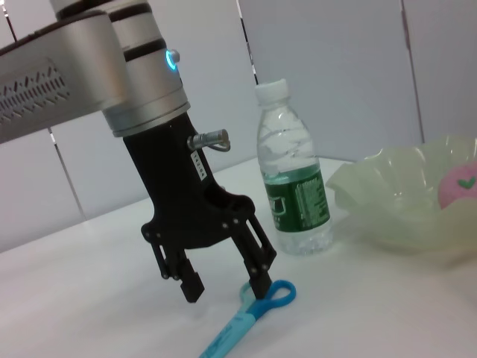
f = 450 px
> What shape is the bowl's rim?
Wavy, scalloped
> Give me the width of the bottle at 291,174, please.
approximately 0.058m
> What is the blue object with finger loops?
Scissors
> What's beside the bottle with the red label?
The bottle's label is green, not red.
